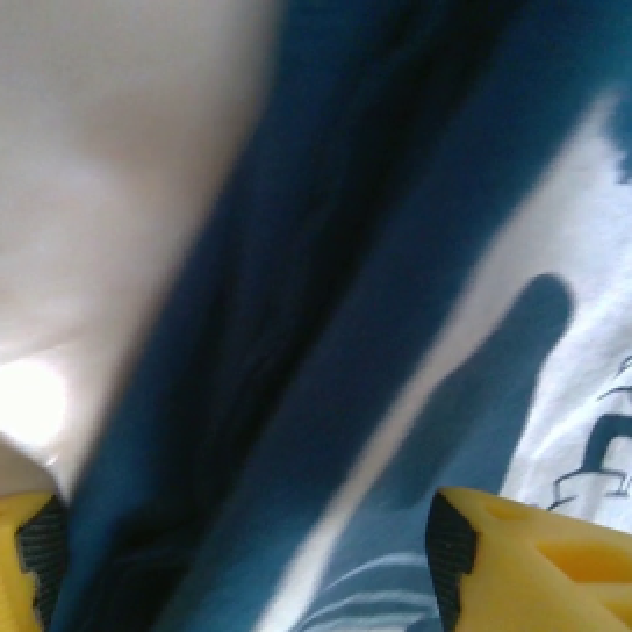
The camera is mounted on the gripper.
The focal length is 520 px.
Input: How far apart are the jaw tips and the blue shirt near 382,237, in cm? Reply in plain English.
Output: 5.3 cm from the fingertips.
